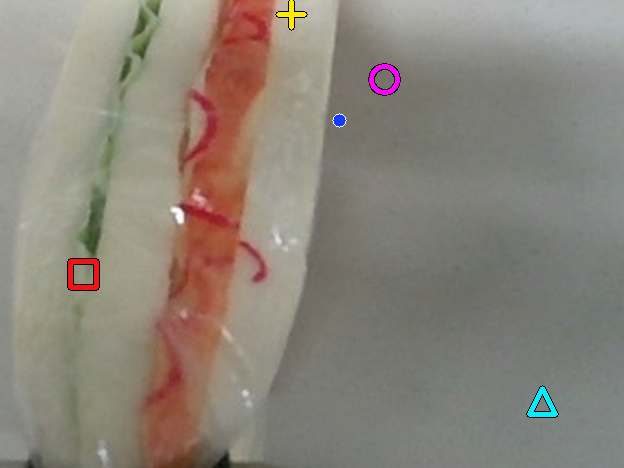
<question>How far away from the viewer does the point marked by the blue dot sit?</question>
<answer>209 millimetres</answer>
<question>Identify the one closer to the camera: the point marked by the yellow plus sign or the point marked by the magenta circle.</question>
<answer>the point marked by the yellow plus sign</answer>
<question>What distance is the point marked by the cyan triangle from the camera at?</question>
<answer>241 millimetres</answer>
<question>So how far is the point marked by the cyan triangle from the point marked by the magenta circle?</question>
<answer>100 millimetres</answer>
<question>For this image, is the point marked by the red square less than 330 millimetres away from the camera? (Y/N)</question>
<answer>Y</answer>
